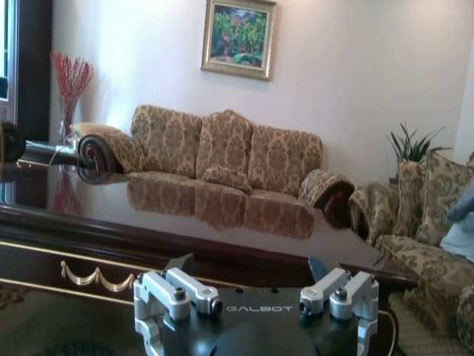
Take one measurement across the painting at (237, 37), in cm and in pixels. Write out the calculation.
Actual span ≈ 78.4 cm
Opposite edges: (205, 34), (273, 41)
Apparent span = √((273 - 205)² + (41 - 34)²) = 68 px
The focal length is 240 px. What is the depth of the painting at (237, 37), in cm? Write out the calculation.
Depth = focal length · actual span / apparent span = 240 · 78.4 / 68 = 276.7 cm
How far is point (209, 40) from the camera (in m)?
2.79
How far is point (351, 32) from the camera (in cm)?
274.8
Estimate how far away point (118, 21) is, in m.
2.82
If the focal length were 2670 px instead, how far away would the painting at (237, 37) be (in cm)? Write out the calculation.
Depth = focal length · actual span / apparent span = 2670 · 78.4 / 68 = 3078.4 cm
